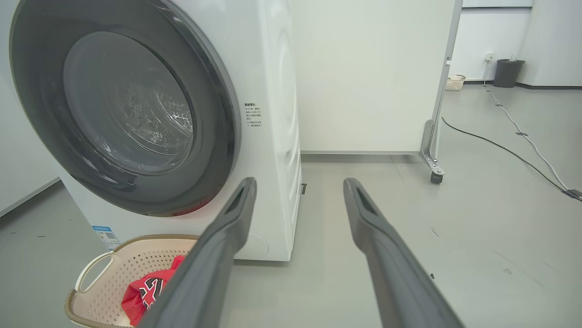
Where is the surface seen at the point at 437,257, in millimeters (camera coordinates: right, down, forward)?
(404, 262, 596)

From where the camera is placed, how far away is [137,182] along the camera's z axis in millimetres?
485

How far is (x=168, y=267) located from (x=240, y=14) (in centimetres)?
61.5

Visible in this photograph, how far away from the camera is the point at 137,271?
1.854ft

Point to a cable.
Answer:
(523, 137)

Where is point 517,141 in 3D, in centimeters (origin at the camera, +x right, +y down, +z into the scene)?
(124.9, -10.5, 116.4)

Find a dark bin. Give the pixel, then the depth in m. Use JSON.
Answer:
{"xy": [507, 73], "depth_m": 2.204}

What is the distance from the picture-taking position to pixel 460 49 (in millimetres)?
2317

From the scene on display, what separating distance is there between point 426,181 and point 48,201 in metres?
1.728

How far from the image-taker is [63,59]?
1.330 ft

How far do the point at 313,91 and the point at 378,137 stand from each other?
0.356 m

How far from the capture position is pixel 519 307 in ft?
1.500

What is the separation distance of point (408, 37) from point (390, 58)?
3.38 inches

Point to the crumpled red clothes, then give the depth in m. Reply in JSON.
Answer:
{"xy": [145, 292], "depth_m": 0.467}

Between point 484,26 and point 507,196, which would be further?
point 484,26

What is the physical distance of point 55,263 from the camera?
0.683 m

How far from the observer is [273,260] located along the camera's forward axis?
2.064 ft

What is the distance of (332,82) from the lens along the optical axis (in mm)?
905

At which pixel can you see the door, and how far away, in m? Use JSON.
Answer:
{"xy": [218, 137], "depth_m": 0.387}

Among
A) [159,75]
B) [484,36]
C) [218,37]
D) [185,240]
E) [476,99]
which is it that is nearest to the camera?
[218,37]

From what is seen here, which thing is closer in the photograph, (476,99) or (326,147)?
(326,147)
